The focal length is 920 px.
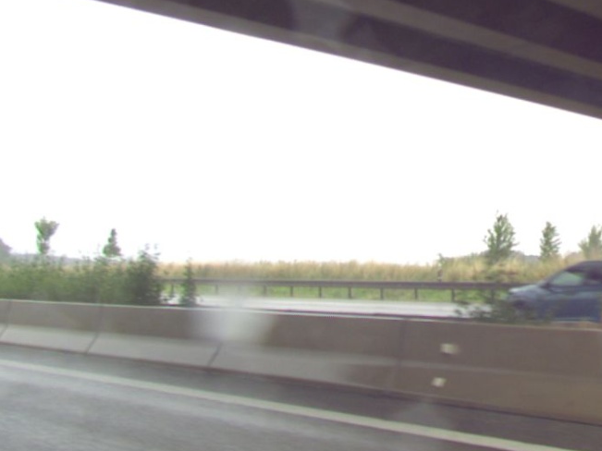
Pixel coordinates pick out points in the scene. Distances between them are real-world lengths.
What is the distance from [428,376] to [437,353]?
253 mm

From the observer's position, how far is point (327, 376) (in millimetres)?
10705

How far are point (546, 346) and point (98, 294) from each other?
10888 mm

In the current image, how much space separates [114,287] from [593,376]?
1105 cm

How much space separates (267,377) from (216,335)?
1.41 metres

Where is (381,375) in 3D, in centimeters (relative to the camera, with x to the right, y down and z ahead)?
(88, 159, 1003)

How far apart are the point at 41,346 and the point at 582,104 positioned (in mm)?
13946

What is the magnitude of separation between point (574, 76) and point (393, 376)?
40.7 ft

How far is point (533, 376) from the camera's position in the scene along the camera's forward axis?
8475 millimetres

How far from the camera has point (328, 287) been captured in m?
39.7

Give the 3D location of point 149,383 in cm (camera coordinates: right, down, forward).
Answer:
(-184, 195, 1235)

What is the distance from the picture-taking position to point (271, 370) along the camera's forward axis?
11560 millimetres

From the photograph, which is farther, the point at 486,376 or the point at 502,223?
the point at 502,223

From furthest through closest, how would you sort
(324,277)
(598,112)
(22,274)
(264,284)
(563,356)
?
(264,284) > (324,277) > (598,112) > (22,274) > (563,356)

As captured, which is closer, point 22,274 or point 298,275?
point 22,274

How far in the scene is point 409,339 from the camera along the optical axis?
992 centimetres

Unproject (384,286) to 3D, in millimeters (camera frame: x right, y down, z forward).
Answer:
(3326, 2381, 36695)

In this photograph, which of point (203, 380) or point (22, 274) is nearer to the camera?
point (203, 380)

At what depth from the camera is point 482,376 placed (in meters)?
8.91

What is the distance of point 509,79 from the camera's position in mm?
21150

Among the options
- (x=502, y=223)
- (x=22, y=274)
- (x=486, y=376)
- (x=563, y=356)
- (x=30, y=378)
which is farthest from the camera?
(x=502, y=223)

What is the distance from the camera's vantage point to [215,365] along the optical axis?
12623 mm

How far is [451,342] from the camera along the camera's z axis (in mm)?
9448
